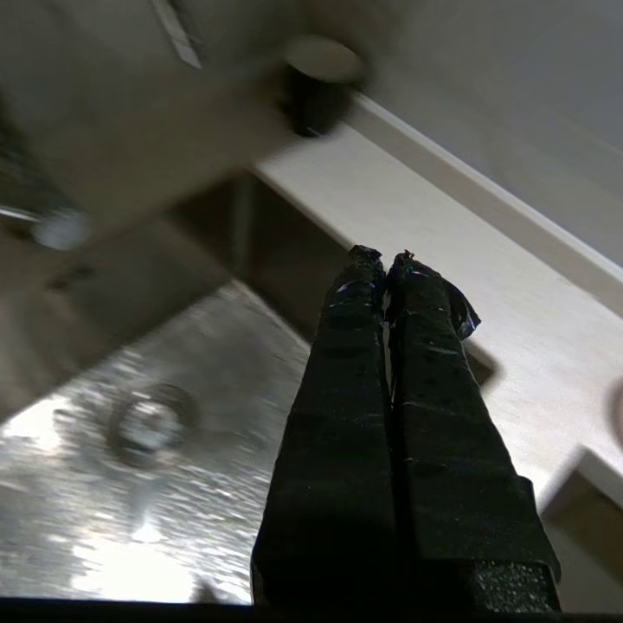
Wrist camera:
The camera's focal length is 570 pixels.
Relative to the camera, where is the drain? Axes are x forward, y left, z up; units are cm.

[71.1, 21.4, -12.3]

